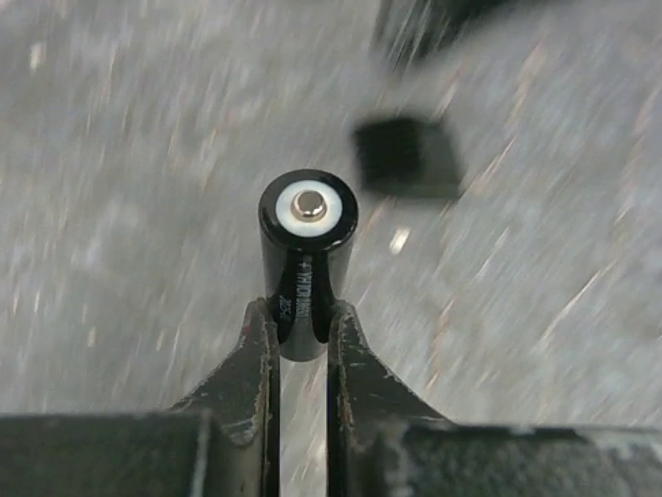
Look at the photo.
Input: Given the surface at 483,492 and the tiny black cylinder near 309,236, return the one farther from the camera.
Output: The tiny black cylinder near 309,236
